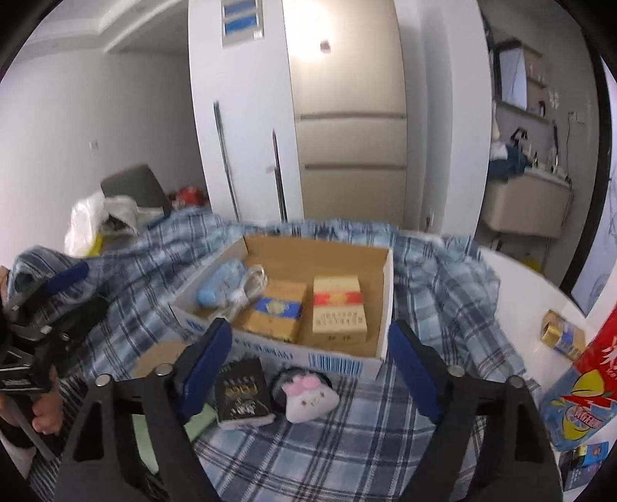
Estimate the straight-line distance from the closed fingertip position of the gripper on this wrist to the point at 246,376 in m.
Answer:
0.108

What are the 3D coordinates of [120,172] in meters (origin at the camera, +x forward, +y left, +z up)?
(0.822, 0.904, 0.412)

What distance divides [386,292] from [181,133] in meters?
3.545

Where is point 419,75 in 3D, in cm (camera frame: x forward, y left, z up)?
(106.8, -72.4, 118.6)

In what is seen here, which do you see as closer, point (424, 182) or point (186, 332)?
point (186, 332)

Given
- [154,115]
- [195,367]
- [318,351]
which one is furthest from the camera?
[154,115]

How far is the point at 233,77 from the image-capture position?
1262mm

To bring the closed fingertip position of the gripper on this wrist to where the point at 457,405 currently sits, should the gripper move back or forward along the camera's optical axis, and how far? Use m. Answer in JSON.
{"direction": "back", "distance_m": 0.080}

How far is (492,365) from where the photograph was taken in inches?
5.78

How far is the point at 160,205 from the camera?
1.006 metres

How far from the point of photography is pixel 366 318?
26.6 centimetres

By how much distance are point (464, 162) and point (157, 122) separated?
129.23 inches

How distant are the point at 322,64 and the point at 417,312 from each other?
1.063 metres

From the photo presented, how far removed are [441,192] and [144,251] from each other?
138.4 cm

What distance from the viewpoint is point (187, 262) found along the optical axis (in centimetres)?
39.3

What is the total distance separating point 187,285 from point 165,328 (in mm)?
70

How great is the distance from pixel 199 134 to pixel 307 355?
1.916 metres

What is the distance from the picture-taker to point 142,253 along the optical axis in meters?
0.386

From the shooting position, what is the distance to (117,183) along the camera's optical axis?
31.03 inches

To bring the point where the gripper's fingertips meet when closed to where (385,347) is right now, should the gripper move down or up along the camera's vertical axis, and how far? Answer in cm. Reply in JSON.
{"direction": "down", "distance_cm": 3.9}

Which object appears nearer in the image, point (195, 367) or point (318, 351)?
point (195, 367)

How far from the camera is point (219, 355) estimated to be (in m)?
0.088

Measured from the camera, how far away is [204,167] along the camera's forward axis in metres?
1.700

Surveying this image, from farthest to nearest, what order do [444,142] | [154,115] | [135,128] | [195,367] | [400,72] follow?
[154,115]
[135,128]
[444,142]
[400,72]
[195,367]

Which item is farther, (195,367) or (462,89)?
(462,89)

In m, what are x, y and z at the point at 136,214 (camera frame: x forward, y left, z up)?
(0.494, 0.448, 0.112)

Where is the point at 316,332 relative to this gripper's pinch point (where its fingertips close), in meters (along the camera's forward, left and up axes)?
(0.100, -0.008, -0.038)
